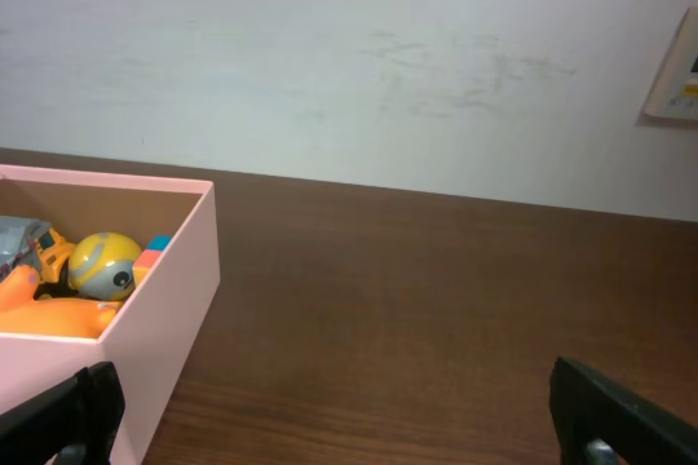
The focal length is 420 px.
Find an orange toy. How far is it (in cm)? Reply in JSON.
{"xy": [8, 311], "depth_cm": 25.1}
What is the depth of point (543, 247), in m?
0.50
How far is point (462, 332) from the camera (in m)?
0.36
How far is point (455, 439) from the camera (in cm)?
27.1
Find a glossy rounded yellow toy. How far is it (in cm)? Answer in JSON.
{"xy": [105, 253], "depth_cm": 33.3}
